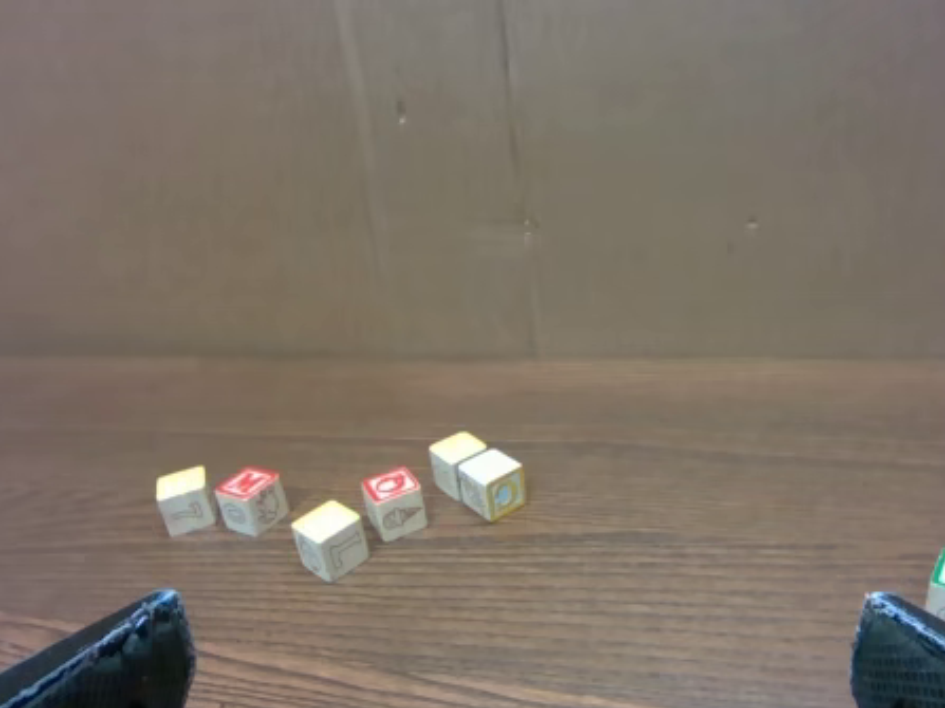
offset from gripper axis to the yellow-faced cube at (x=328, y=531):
10.9 cm to the left; 17.0 cm down
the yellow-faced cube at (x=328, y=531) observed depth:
39.0 cm
